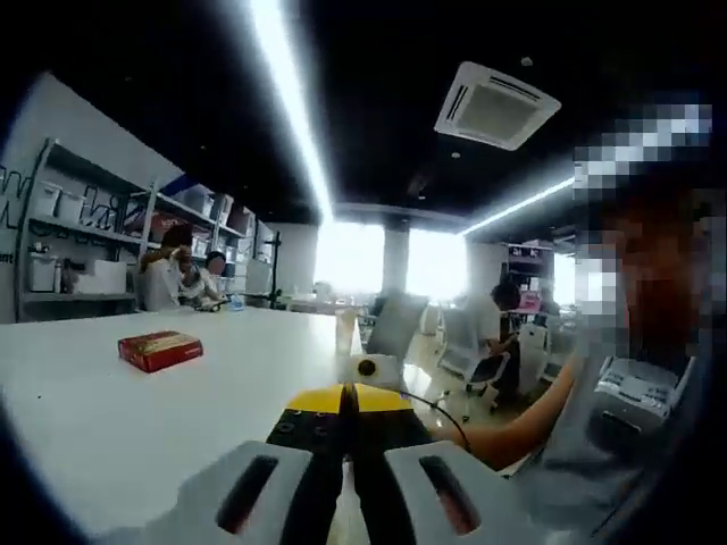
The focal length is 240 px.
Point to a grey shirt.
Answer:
[591, 443]

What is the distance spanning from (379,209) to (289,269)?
7.674 ft

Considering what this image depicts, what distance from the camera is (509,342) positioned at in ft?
5.218

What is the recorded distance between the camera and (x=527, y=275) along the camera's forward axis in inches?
89.50

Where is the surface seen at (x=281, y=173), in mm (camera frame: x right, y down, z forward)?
(-1244, -1662, 3532)

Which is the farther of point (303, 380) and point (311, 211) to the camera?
point (311, 211)

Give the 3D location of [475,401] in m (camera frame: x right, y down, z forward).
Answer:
(1.094, 1.171, 1.821)

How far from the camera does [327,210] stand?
4.993 m

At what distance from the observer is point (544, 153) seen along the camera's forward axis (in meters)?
1.962

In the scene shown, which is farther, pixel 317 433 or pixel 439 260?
pixel 439 260

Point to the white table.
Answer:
(91, 420)

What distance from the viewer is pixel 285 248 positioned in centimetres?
520.8

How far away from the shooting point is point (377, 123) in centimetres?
225.3

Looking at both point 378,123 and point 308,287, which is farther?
point 308,287

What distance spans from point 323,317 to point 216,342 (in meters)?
1.140

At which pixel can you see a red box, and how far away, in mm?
(160, 350), 445 mm

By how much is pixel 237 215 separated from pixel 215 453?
497.6 centimetres

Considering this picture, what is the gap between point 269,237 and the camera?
237.3 centimetres

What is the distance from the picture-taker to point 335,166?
10.971 feet

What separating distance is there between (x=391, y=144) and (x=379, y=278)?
9.887ft
